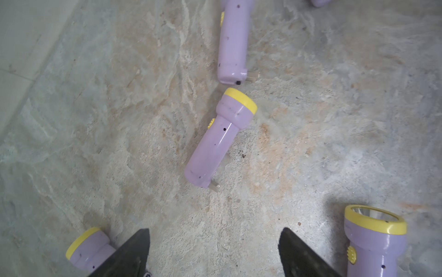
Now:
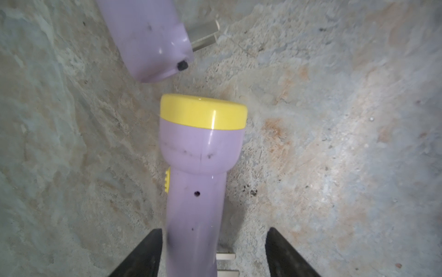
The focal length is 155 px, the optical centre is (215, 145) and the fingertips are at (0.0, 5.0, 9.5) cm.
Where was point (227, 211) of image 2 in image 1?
[225, 160]
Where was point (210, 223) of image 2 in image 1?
[223, 146]
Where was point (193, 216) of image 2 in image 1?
[218, 140]
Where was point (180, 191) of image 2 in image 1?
[218, 125]
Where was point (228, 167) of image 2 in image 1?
[242, 125]
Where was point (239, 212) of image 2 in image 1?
[232, 163]
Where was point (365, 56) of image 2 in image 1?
[309, 115]
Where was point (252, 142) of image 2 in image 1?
[252, 130]
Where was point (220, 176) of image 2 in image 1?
[237, 127]
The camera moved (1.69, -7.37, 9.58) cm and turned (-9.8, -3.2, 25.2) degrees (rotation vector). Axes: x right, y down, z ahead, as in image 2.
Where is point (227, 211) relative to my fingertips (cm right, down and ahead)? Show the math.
Match in image 1: (225, 160)
Lens distortion: small
Corrected for the turn = (225, 160) rotated by (9.8, 3.2, -25.2) degrees = (233, 127)
Disparity in y = 127 - 211 = -84 px
Pixels from centre = 127 - 145 = -18 px
Depth = (focal length * move down - pixels from centre * move ahead) / disparity = (155 * (-7.37) - (-18) * 9.58) / (-84) = (-1142.35 - (-172.44)) / (-84) = -969.91 / (-84) = 11.5 cm
Right of the camera ≈ 0.9 cm
Down from the camera ≈ 4.6 cm
From the fingertips = (right, down, depth) - fingertips = (0.9, 4.6, 11.5) - (0.0, 5.0, 9.5) = (0.9, -0.4, 2.0) cm
If I closed now, would that point be between the fingertips? no
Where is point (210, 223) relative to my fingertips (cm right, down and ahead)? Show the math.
Match in image 1: (223, 146)
Lens distortion: small
Corrected for the turn = (223, 146) rotated by (9.8, 3.2, -25.2) degrees = (225, 115)
Disparity in y = 115 - 223 = -108 px
Pixels from centre = 115 - 145 = -30 px
Depth = (focal length * move down - pixels from centre * move ahead) / disparity = (155 * (-7.37) - (-30) * 9.58) / (-108) = (-1142.35 - (-287.4)) / (-108) = -854.95 / (-108) = 7.9 cm
Right of the camera ≈ -0.2 cm
Down from the camera ≈ 3.7 cm
From the fingertips = (right, down, depth) - fingertips = (-0.2, 3.7, 7.9) - (0.0, 5.0, 9.5) = (-0.2, -1.3, -1.6) cm
If I closed now, would that point be between the fingertips? no
